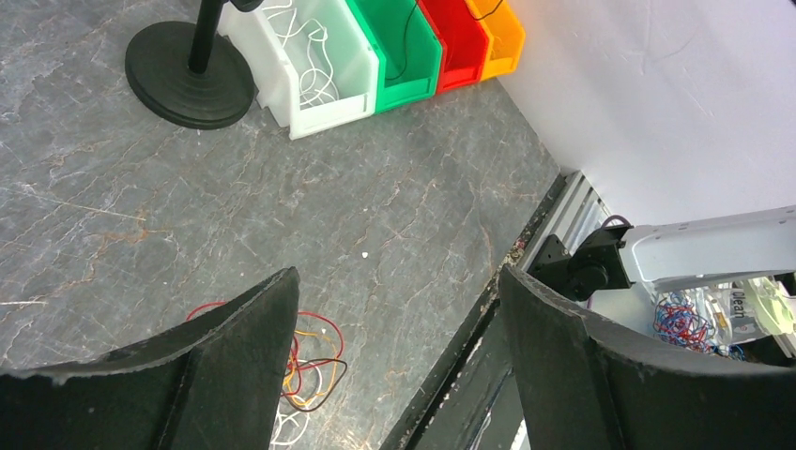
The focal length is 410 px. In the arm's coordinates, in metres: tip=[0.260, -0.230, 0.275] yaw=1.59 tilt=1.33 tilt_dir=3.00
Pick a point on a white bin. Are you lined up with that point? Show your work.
White bin: at (283, 58)
Spot straight below the gripper: (239, 350)
Offset right in the image ≈ -0.018 m (measured in the arm's xy plane; from this camera angle, the point appears right of the landing spot)
Offset up in the image ≈ 0.256 m
Image right, in the arm's axes = (cos(yaw), sin(yaw)) = (cos(1.59), sin(1.59)) = (-0.019, 1.000)
Image up, in the arm's axes = (-sin(yaw), cos(yaw)) = (-1.000, -0.019)
Move = offset right × image right + offset up × image up = -0.018 × (-0.019, 1.000) + 0.256 × (-1.000, -0.019) = (-0.256, -0.023) m
Goal = tip + move = (0.260, -0.230) + (-0.256, -0.023) = (0.004, -0.253) m
Length of the move = √((-0.256)² + (-0.023)²) = 0.257 m
Lined up (within 0.02 m)? 0.257 ≥ 0.02, so no
